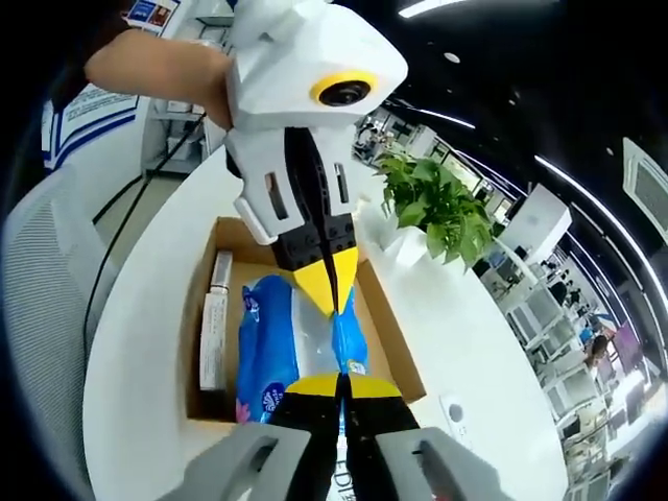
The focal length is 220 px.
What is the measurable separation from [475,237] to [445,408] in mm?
403

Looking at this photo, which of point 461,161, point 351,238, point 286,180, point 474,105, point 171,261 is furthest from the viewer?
point 461,161

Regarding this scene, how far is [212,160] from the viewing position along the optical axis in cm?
63.0

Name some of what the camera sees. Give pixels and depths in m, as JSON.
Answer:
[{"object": "green potted plant", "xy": [438, 209], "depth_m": 0.492}]

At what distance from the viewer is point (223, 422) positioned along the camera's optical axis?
0.124 m

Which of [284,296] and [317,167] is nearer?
[317,167]

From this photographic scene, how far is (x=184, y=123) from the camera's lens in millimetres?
1713

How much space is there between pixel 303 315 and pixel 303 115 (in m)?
0.118

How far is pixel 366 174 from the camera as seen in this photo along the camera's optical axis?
1.364 metres

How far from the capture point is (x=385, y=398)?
0.259ft

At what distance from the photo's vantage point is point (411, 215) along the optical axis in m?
0.450

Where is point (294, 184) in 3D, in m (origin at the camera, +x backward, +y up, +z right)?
(-0.118, 0.050, -0.028)

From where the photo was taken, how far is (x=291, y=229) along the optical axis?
115 mm

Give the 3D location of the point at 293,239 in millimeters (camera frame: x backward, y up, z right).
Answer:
(-117, 17, -27)

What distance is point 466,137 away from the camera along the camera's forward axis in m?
4.411

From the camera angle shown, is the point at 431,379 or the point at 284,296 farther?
the point at 431,379

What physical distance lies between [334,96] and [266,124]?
0.118 ft

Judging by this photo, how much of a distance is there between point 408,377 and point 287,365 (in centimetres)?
25.8
